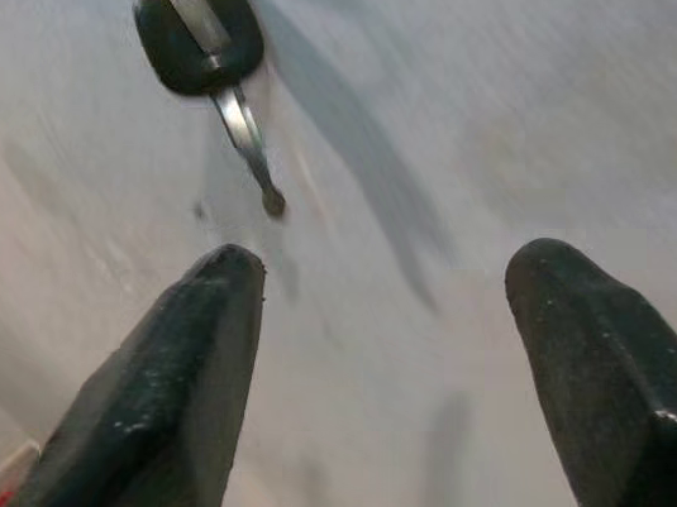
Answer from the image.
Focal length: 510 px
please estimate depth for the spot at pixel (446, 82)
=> Approx. 122 mm.
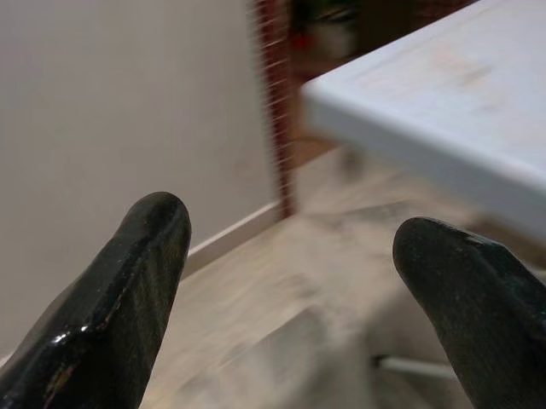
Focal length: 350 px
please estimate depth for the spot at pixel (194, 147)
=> Approx. 871 mm.
